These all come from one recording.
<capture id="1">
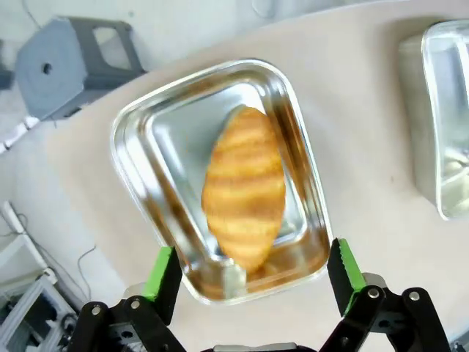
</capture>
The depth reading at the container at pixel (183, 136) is 22cm.
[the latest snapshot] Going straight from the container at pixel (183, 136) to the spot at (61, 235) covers 150cm.
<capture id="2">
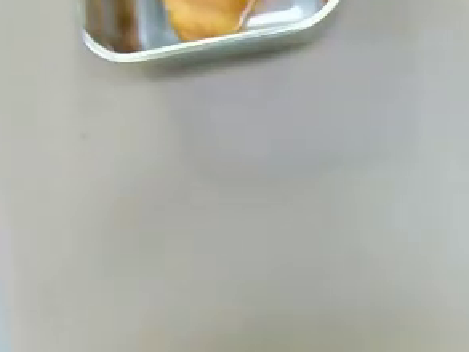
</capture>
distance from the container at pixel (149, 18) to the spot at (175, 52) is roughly 6cm
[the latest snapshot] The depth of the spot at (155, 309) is 32cm.
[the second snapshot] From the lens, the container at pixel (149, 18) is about 32cm away.
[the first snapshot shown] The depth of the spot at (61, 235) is 130cm.
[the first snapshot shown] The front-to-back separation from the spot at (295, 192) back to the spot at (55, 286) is 120cm.
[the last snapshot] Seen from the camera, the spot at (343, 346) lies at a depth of 30cm.
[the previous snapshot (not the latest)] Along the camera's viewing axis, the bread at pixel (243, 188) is 20cm out.
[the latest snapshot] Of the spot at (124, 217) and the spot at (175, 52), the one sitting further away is the spot at (124, 217).
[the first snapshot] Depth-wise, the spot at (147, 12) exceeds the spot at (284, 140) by 71cm.
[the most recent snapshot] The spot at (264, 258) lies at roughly 30cm from the camera.
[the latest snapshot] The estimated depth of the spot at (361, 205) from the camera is 30cm.
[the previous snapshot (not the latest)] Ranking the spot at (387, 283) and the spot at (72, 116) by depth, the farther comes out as the spot at (387, 283).
